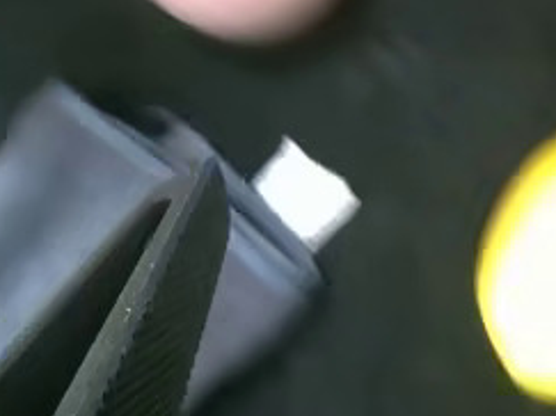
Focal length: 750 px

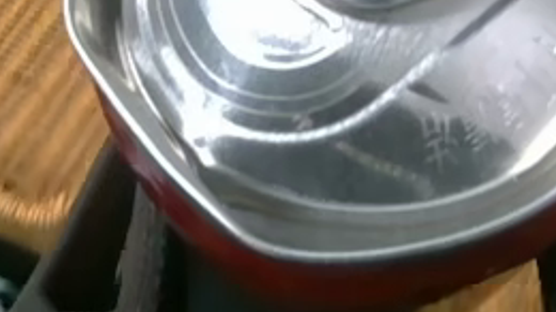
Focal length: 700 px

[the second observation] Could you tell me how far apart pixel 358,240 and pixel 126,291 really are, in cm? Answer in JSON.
{"result_cm": 3}
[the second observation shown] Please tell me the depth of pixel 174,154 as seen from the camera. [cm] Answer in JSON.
{"result_cm": 8}
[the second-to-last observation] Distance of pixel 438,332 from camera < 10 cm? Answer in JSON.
{"result": false}
